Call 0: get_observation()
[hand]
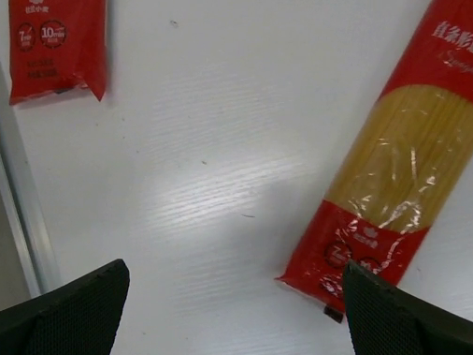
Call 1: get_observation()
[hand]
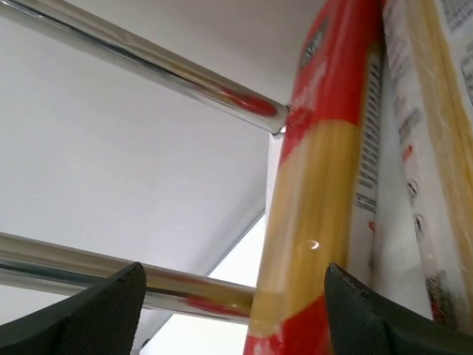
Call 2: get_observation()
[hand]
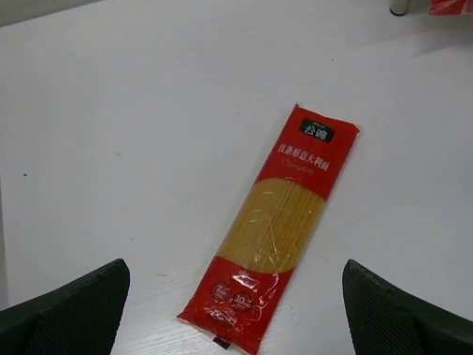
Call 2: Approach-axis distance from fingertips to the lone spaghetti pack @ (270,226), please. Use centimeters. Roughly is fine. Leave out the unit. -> 16
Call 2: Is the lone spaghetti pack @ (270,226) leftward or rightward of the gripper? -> right
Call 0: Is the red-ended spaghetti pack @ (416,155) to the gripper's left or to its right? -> right
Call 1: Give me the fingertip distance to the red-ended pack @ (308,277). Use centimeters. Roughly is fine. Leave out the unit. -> 5
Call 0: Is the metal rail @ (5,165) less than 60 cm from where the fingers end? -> Yes
